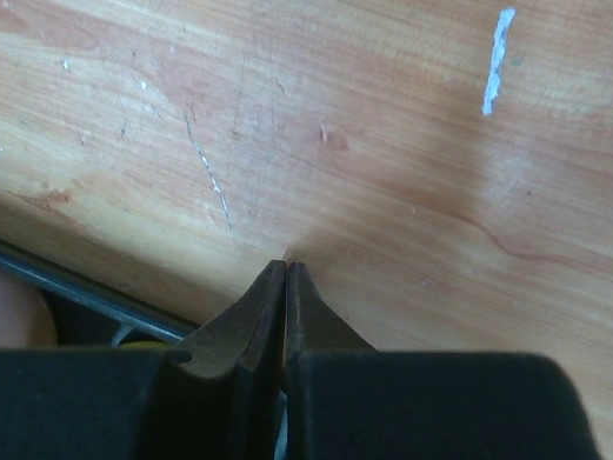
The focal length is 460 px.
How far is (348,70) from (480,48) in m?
0.034

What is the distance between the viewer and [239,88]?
135mm

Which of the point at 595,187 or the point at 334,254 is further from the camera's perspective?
the point at 334,254

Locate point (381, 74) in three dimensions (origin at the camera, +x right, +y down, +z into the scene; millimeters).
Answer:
(20, -42, 123)

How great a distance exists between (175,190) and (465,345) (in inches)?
4.20

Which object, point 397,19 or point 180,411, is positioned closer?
point 180,411

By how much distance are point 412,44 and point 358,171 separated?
3.8 centimetres

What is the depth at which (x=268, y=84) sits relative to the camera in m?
0.132

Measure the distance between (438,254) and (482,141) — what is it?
3.5 cm

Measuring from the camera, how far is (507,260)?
0.132m

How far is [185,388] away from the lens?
4.1cm

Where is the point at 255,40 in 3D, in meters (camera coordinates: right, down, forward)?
(-0.014, -0.054, 0.128)

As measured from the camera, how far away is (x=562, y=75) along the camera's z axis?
0.111m

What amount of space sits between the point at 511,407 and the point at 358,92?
107 millimetres

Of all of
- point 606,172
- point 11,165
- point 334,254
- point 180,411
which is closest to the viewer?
point 180,411

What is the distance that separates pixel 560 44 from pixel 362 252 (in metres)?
0.077

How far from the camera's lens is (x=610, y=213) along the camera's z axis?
0.393 ft

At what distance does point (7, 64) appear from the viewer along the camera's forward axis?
0.504 feet

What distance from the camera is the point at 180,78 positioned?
0.454ft

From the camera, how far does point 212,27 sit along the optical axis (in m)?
0.130

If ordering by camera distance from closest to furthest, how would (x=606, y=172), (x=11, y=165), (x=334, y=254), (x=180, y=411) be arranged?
(x=180, y=411) < (x=606, y=172) < (x=334, y=254) < (x=11, y=165)

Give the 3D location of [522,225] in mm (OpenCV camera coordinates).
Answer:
(60, -1, 127)

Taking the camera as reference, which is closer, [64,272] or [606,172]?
[606,172]
